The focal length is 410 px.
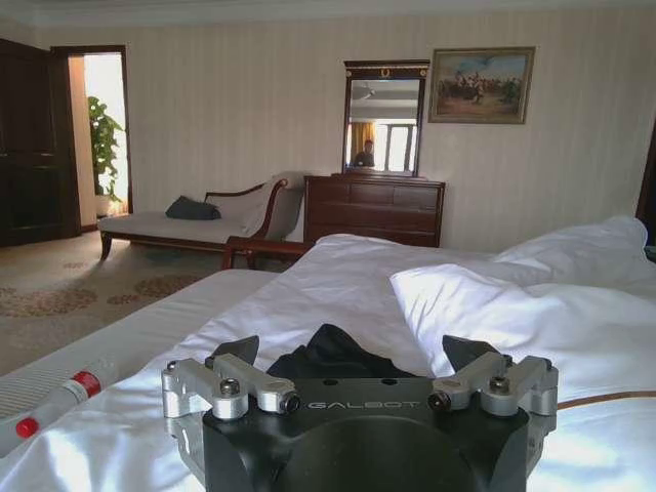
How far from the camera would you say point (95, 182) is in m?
4.651

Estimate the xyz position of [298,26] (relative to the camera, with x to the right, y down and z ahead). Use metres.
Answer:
(-0.259, -1.967, 3.554)

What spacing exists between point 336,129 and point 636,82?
2.341 meters

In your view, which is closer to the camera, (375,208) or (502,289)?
(502,289)

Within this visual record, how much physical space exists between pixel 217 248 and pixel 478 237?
87.80 inches

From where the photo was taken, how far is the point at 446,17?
3267 mm

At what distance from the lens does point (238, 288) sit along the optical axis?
163.9 centimetres

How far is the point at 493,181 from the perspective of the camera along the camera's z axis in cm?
340.9

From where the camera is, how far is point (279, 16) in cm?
357.8

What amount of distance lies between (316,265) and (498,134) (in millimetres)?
2639

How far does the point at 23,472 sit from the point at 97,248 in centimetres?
412.0

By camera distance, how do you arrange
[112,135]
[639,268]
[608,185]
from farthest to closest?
[112,135], [608,185], [639,268]

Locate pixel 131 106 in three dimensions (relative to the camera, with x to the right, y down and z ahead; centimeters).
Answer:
(-198.7, -144.7, 407.4)

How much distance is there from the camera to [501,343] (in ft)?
1.325

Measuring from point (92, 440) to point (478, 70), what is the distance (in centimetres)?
359.5

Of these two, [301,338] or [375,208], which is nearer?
[301,338]

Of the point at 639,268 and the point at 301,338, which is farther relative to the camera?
the point at 639,268

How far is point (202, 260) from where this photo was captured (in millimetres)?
3773

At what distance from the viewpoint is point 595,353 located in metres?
0.359

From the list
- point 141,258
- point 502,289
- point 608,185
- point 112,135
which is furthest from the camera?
point 112,135

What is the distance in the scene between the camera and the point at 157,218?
3.754 m

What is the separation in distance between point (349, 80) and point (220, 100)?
125.5 cm

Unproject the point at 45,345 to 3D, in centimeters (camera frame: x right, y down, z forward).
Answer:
(-142.3, 48.9, 202.3)
